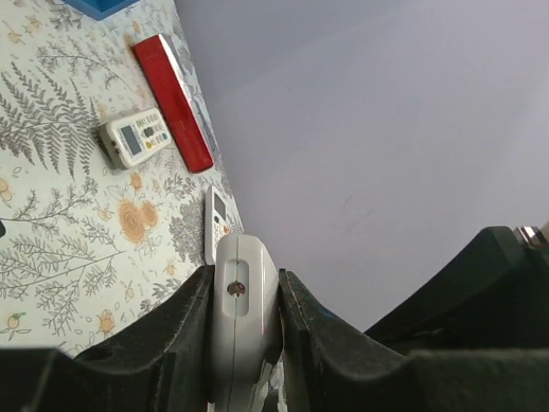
Q1. How far does the camera sit from the spot at pixel (500, 64)?
(1) 1457 millimetres
(2) 727 millimetres
A1. (2)

Q2. I need to know: is the spot at pixel (283, 27) over 1000 millimetres from the camera?
(1) Yes
(2) No
A2. (2)

Q3. Estimate the distance between the camera and the spot at pixel (483, 386).
(1) 32 millimetres
(2) 66 millimetres
A3. (1)

Q4. Compute the depth of the spot at pixel (491, 160) in camera coordinates.
(1) 734 millimetres
(2) 338 millimetres
A4. (1)

Q5. distance from camera to the spot at pixel (403, 234)?
(1) 768 millimetres
(2) 1448 millimetres
(3) 408 millimetres
A5. (1)

Q6. Find the depth of the spot at pixel (473, 342).
(1) 124 millimetres
(2) 195 millimetres
A6. (2)

